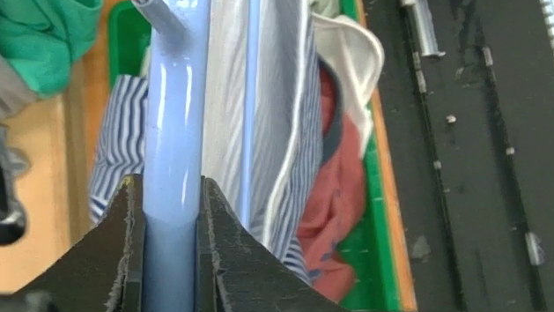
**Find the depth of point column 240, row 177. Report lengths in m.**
~0.186 metres

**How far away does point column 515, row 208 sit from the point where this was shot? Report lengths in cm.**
~54.1 centimetres

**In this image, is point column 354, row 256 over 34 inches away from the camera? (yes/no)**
no

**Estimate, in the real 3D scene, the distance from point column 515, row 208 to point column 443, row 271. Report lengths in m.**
~0.083 metres

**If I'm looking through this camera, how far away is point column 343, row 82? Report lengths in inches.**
~20.2 inches

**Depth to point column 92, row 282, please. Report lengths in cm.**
~8.0 centimetres

